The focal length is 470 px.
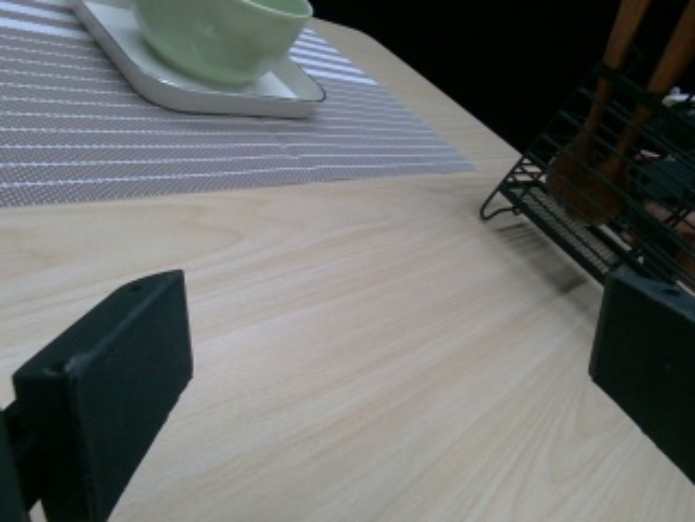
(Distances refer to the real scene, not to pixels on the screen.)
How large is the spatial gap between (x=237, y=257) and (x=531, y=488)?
157 millimetres

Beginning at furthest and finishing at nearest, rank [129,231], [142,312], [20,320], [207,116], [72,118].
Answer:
[207,116] > [72,118] > [129,231] > [20,320] > [142,312]

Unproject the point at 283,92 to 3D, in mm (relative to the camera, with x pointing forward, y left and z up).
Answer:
(371, 51, 133)

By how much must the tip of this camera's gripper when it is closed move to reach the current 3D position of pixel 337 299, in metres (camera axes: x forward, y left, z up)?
(0.110, 0.015, -0.010)

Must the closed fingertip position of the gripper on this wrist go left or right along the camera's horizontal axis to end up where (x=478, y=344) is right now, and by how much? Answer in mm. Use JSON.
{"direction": "right", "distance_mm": 59}

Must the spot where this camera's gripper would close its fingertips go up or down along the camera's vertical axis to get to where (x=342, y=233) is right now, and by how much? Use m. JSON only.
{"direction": "up", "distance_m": 0.023}

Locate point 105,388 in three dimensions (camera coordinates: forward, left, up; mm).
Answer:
(64, 33, -17)

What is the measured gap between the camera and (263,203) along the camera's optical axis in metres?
0.255

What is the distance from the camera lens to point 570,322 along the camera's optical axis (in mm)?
311

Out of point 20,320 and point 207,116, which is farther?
point 207,116

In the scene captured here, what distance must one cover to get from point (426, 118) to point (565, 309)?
0.273 meters

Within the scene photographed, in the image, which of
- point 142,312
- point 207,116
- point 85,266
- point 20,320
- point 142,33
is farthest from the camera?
point 142,33

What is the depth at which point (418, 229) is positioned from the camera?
0.312 meters

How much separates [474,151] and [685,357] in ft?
1.491

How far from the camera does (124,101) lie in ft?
0.874

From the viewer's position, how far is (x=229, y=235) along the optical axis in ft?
0.727

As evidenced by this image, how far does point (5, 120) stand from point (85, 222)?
7.1 cm

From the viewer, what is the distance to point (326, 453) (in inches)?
6.32

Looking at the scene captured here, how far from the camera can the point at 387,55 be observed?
654 mm

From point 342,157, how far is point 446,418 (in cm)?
20.5

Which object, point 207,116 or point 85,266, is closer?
point 85,266

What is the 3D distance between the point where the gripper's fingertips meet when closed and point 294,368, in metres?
0.082

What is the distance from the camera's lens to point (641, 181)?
1.215 feet

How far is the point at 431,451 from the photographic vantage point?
181 mm

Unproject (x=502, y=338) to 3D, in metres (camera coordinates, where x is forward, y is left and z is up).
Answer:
(0.262, -0.086, -0.043)

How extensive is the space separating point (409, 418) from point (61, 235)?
0.151 metres
